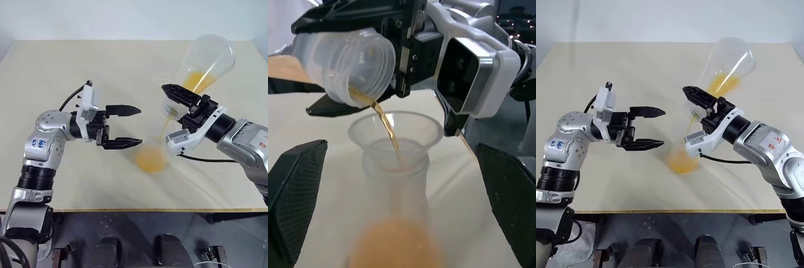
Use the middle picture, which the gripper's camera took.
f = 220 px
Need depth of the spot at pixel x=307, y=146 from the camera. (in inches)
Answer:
It's 3.4 in away.
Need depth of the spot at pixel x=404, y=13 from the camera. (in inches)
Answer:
It's 4.8 in away.
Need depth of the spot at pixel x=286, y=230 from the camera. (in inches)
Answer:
It's 2.3 in away.
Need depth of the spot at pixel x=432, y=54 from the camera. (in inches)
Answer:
It's 5.6 in away.
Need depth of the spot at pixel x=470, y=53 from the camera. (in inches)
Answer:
It's 4.7 in away.
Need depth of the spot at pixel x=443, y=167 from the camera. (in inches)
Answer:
It's 13.3 in away.
